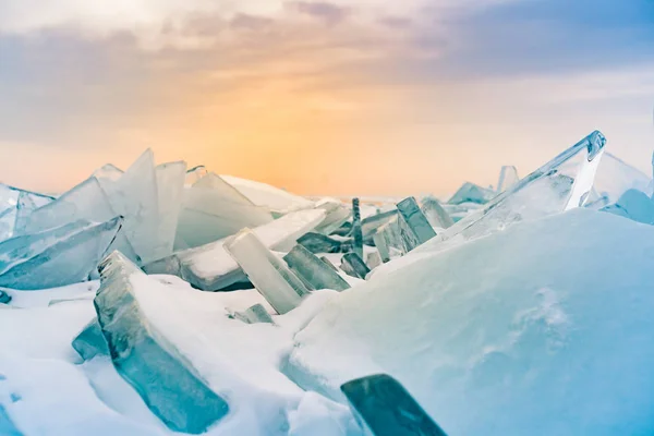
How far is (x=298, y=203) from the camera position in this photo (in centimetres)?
376

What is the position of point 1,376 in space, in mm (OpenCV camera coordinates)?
(-642, 313, 1168)

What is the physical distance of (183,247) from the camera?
3010 millimetres

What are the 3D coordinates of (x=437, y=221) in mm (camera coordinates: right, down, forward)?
(576, 20, 3086)

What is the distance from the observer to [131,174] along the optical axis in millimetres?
2691

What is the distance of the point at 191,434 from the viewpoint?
1057 mm

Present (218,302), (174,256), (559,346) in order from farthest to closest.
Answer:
(174,256) > (218,302) > (559,346)

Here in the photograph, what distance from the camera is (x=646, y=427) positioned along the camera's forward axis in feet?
2.97

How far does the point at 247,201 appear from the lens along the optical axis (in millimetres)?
3127

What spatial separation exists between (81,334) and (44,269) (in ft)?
3.45

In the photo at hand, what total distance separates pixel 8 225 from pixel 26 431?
213cm

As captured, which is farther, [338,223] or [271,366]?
[338,223]

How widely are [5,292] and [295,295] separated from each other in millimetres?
1112

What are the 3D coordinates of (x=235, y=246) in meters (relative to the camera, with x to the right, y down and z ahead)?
(-0.28, 0.09, 1.81)

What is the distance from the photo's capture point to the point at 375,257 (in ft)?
8.43

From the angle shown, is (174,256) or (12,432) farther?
(174,256)

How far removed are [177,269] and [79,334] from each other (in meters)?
1.02

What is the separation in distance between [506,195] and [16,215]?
224 centimetres

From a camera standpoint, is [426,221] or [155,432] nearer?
[155,432]

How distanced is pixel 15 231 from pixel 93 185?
0.42 meters

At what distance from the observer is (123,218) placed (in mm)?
2465

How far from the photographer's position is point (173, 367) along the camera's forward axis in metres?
1.14

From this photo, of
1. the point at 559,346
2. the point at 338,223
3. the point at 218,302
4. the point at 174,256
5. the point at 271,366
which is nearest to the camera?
the point at 559,346
